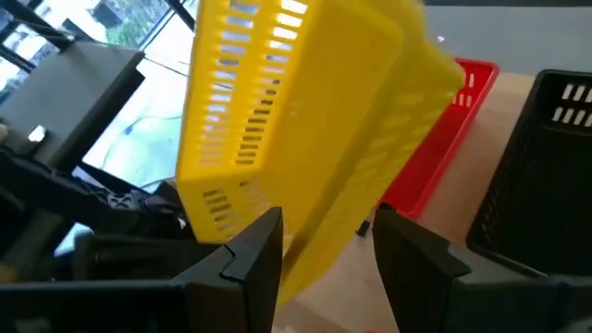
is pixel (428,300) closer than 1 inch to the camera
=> no
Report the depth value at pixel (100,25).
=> 215.8 centimeters
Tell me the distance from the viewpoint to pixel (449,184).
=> 40.2 centimeters
